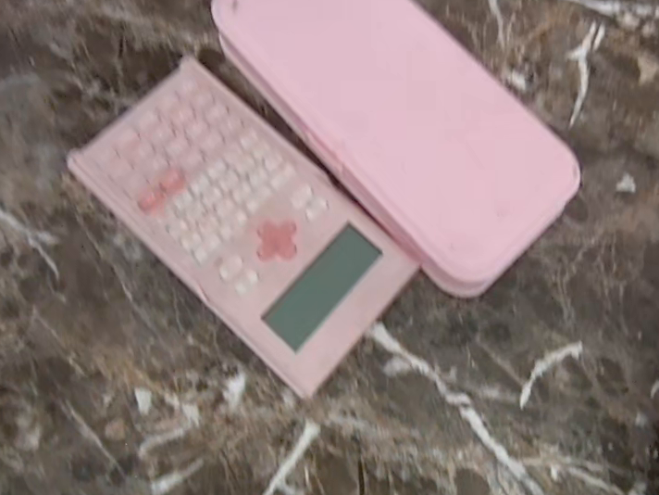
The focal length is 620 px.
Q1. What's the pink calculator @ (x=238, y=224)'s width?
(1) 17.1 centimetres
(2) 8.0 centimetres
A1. 2

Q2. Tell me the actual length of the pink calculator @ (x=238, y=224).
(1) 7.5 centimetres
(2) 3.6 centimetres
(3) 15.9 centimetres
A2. 3

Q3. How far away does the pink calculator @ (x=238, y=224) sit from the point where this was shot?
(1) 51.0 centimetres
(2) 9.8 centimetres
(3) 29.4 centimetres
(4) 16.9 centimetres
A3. 3

